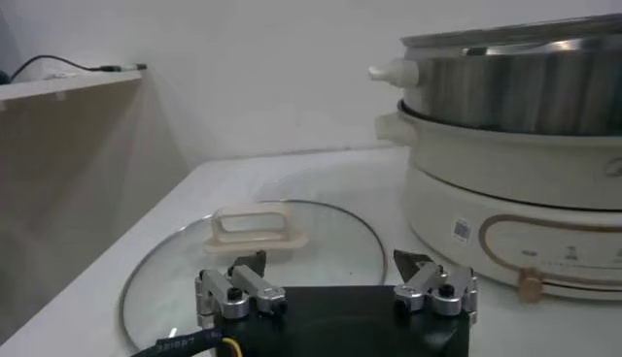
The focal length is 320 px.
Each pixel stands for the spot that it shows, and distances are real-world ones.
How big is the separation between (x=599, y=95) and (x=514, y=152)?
2.32 inches

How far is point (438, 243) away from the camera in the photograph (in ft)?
1.076

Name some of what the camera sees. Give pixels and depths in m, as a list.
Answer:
- lid (255,209): 0.336 m

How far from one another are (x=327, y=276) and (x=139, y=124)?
605mm

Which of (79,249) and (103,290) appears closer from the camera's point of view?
(103,290)

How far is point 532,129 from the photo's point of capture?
0.227 metres

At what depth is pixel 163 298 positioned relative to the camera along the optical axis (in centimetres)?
31.9

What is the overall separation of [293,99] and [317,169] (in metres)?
0.170

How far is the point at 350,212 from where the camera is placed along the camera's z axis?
0.440 m

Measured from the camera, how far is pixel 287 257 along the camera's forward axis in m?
0.365

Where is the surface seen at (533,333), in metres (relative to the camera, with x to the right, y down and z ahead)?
(0.172, 0.119, 0.248)

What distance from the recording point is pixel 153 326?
11.26 inches

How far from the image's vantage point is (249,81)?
669mm

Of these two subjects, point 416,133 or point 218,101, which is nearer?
point 416,133

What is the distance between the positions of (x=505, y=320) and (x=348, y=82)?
1.697ft

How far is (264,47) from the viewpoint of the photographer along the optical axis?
0.642 meters

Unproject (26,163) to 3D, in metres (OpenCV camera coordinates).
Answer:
(-0.692, -0.044, 0.760)

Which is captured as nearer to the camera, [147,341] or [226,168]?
[147,341]
